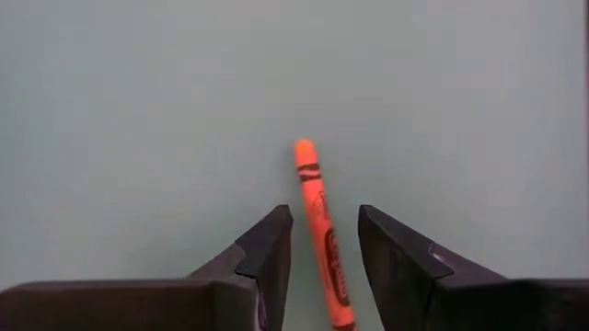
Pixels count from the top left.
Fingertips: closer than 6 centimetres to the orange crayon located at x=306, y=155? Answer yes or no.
yes
